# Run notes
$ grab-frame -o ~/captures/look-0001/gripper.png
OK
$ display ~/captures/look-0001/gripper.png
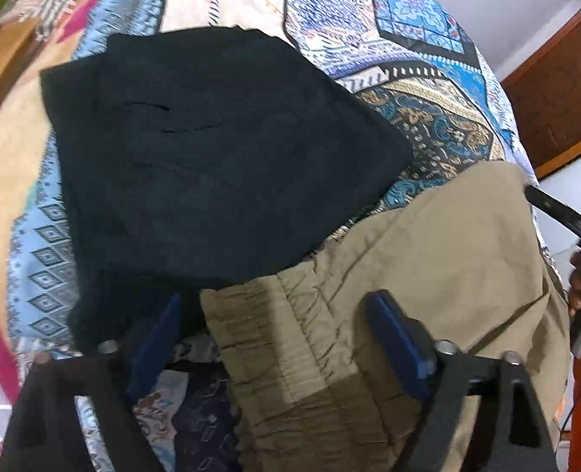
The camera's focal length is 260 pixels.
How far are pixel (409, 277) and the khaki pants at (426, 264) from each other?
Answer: 1.1 cm
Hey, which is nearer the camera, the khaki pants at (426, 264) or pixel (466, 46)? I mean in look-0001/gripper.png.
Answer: the khaki pants at (426, 264)
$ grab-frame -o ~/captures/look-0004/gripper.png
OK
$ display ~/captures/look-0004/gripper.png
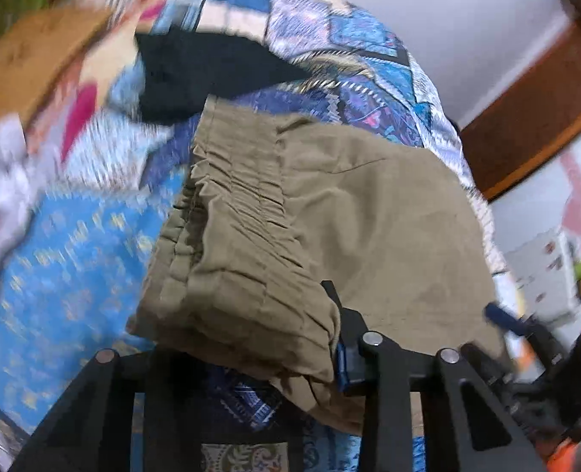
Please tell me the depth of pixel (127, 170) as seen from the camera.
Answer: 19.9 cm
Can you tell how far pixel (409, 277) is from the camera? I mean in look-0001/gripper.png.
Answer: 10.1 cm
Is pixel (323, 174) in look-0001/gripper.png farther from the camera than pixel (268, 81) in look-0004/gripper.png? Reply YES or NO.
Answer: NO
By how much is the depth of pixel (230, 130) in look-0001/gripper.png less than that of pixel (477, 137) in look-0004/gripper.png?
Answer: 158.6 cm
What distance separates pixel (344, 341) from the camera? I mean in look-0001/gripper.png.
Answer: 9.3 cm
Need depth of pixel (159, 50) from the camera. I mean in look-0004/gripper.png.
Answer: 31.2 cm
